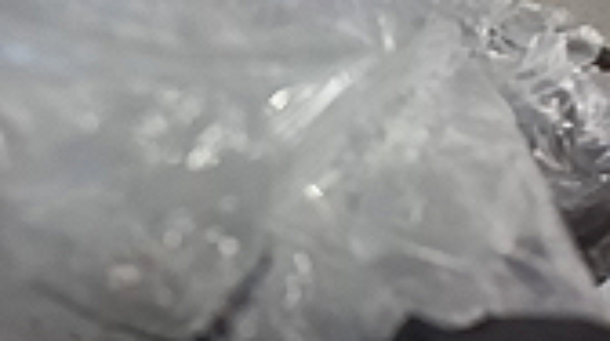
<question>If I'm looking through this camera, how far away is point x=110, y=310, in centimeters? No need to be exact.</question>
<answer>13</answer>
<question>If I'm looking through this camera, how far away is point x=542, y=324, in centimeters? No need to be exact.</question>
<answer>7</answer>
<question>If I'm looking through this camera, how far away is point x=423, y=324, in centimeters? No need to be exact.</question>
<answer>8</answer>
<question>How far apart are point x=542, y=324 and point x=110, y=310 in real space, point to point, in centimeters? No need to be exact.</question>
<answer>14</answer>
